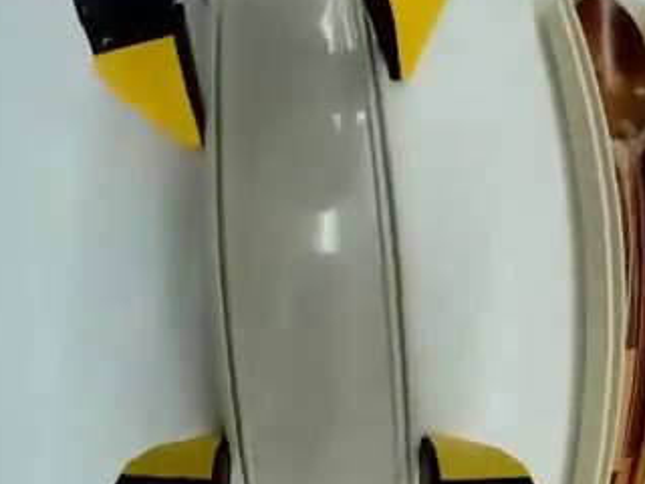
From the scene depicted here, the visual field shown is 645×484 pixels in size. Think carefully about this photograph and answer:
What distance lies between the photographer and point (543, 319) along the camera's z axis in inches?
4.85

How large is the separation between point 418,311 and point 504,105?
7.6cm

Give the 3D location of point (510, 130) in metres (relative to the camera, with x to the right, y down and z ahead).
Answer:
(0.063, -0.038, 0.130)

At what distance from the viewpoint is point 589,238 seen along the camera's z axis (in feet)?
0.399

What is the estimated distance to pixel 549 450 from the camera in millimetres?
118

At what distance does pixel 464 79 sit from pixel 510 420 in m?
0.114

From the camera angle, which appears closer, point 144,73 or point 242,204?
point 144,73

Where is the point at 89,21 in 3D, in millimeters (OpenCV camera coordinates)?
(-53, -52, 78)

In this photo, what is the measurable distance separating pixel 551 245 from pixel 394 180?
0.186 feet

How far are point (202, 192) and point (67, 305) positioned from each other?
0.198 feet

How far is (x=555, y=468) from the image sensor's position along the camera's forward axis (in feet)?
0.383

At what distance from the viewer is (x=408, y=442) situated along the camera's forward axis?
0.115m

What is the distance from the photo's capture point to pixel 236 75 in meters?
0.127

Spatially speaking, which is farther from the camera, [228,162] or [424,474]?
[228,162]

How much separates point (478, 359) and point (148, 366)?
0.337 feet

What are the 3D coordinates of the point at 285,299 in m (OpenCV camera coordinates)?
(-0.011, 0.016, 0.120)

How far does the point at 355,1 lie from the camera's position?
13.2cm

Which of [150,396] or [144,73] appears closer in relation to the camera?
[144,73]

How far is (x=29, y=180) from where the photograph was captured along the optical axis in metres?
0.128

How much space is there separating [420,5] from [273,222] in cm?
7.5

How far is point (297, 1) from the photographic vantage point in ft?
0.431
